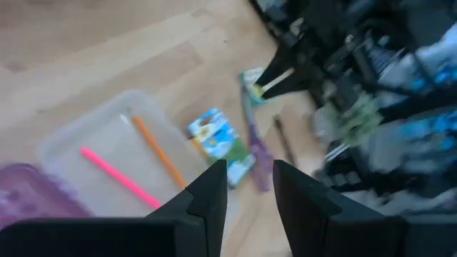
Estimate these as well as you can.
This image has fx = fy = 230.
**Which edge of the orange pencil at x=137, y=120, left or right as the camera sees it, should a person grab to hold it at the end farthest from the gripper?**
left

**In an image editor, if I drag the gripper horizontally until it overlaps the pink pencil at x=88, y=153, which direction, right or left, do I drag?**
left

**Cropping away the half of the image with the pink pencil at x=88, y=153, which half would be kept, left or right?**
right

